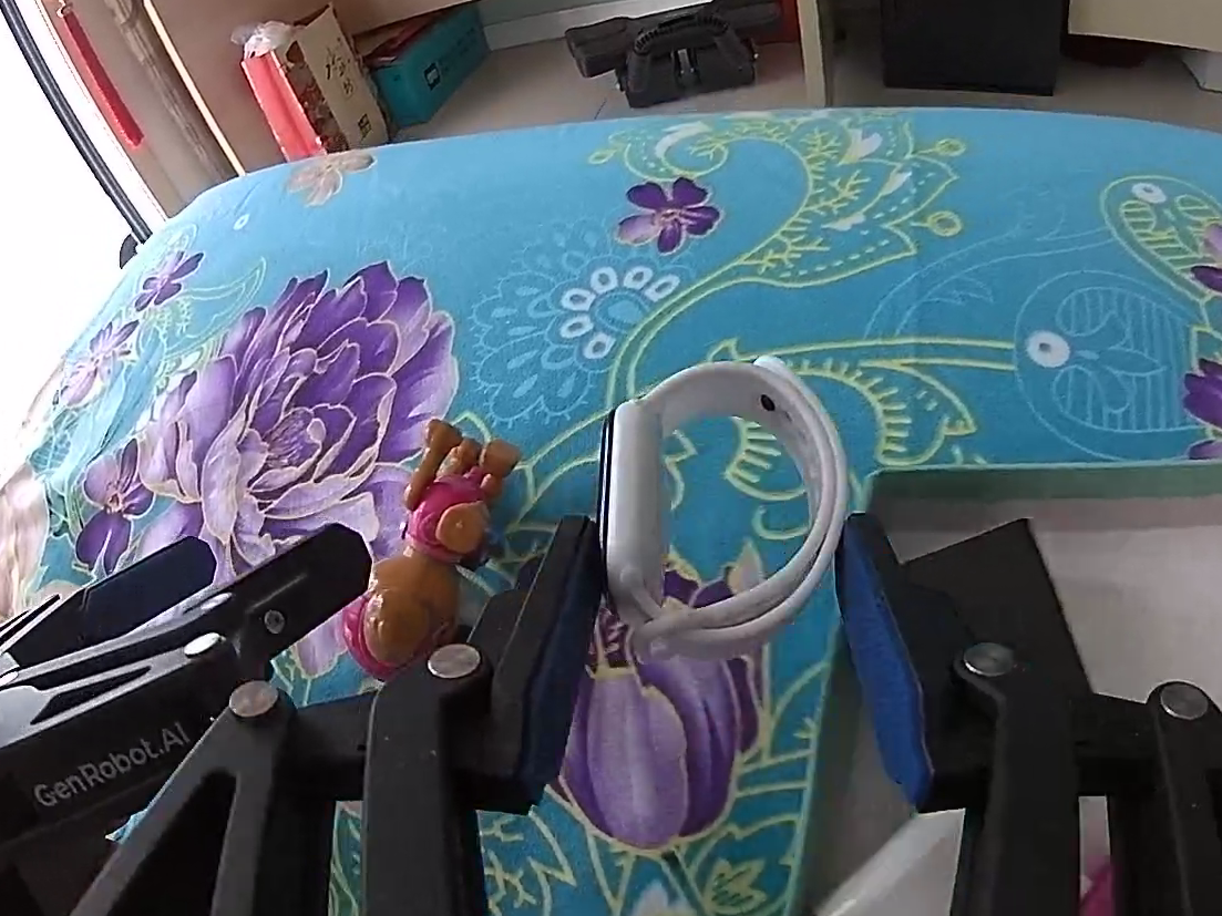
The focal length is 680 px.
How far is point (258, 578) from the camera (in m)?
0.116
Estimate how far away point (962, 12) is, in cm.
98.6
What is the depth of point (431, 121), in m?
1.382
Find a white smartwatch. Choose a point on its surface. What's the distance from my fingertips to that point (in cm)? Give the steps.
Where the fingertips would meet: at (717, 545), depth: about 12.9 cm
White smartwatch: at (767, 393), depth: about 14.1 cm
Forward = object depth - fingertip depth = 14.1 - 12.9 = 1.2 cm
Right of the fingertips: about 1.1 cm
Down from the fingertips: about -2.9 cm
Distance = sqrt(forward^2 + right^2 + down^2) = sqrt(1.2^2 + 1.1^2 + (-2.9)^2) = 3.3 cm
